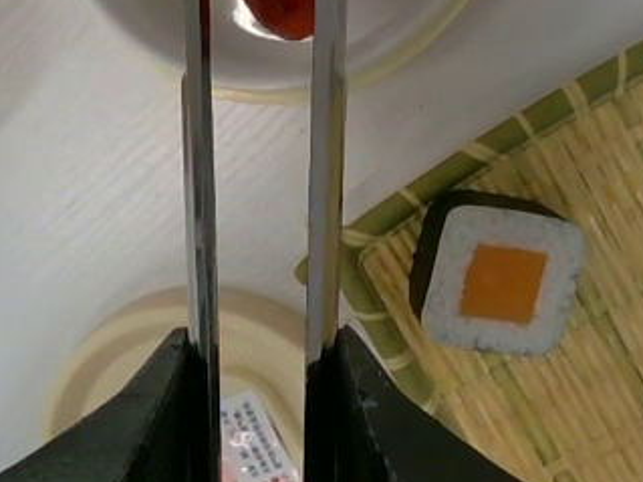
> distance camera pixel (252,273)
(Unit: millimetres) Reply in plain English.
Roughly 259 mm from the viewpoint.
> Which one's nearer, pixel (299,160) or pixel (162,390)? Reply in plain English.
Pixel (162,390) is closer to the camera.
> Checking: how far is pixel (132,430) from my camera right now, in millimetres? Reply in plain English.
It's 95 mm away.
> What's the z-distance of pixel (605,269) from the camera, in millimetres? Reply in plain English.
238 mm or so.
